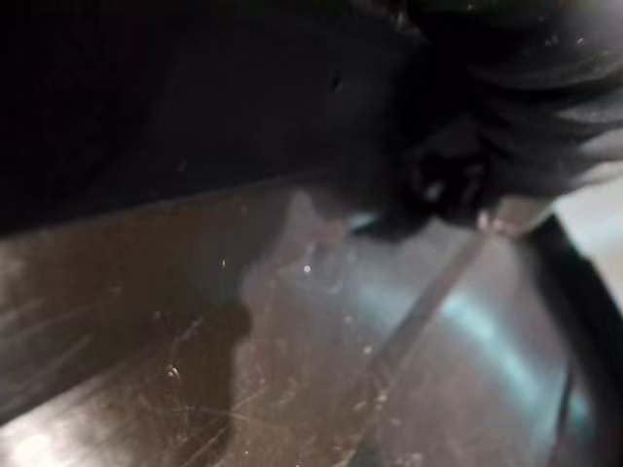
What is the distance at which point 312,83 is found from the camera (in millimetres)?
66

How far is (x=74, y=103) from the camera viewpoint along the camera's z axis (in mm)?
43

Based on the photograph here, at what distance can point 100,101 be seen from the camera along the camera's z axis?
1.76 inches

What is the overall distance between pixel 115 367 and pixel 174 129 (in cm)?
4.1

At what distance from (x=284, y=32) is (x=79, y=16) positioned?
0.040 metres

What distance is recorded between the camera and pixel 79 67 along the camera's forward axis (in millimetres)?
42

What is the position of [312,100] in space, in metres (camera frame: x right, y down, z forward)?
(-0.002, -0.033, 0.068)

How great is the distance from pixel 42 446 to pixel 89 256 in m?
0.026

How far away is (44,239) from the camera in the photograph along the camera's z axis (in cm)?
4.3

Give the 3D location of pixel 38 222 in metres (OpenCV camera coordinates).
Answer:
(-0.041, -0.003, 0.043)

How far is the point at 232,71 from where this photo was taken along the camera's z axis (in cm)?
5.5

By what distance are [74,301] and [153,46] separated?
4.1 cm

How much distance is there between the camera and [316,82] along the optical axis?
0.067 m

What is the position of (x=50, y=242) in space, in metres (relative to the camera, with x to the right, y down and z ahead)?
(-0.040, 0.000, 0.044)

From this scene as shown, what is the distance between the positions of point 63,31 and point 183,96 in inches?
0.70

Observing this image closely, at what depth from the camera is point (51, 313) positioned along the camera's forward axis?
4.2 cm

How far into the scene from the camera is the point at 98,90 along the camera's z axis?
4.4 cm
